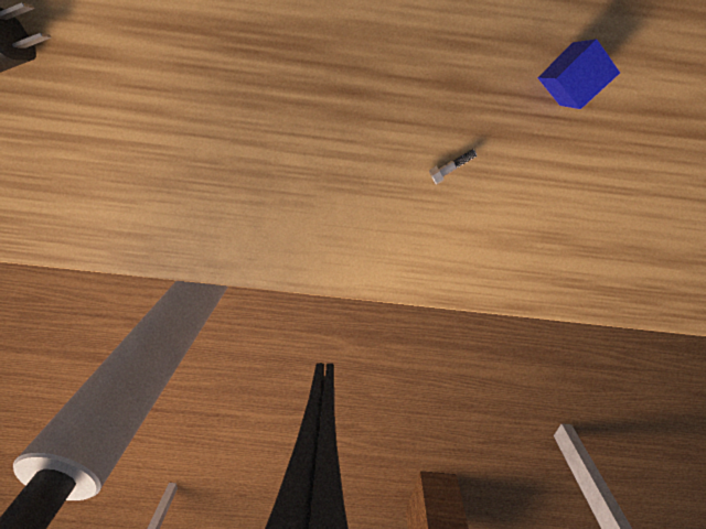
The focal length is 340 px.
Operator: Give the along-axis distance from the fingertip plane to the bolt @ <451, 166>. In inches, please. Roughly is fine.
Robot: 5in
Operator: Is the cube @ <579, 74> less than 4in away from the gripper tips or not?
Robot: no
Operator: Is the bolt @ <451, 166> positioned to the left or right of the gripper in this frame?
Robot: right
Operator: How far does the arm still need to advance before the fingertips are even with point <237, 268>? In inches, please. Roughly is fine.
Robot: 5in
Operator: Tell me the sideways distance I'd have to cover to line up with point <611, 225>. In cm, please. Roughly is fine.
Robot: 18cm to the right
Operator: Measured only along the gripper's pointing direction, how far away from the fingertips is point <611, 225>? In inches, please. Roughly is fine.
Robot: 5in
